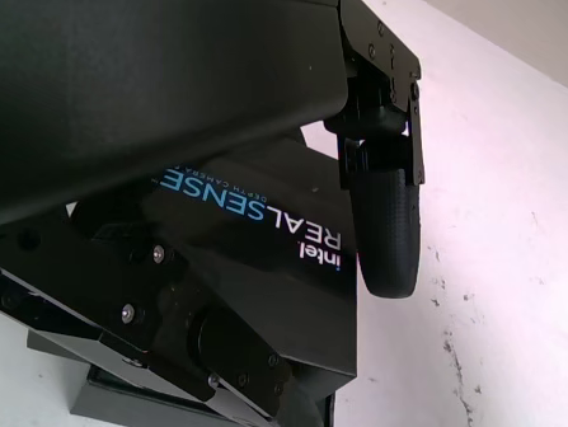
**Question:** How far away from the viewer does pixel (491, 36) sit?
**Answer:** Approx. 0.49 meters.

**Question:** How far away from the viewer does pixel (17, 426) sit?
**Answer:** Approx. 0.16 meters.

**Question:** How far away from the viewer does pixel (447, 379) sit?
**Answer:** Approx. 0.24 meters.

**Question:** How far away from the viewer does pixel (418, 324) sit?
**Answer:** Approx. 0.25 meters.

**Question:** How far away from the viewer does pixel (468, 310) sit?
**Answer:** Approx. 0.27 meters.

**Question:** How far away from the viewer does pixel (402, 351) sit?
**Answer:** Approx. 0.24 meters.

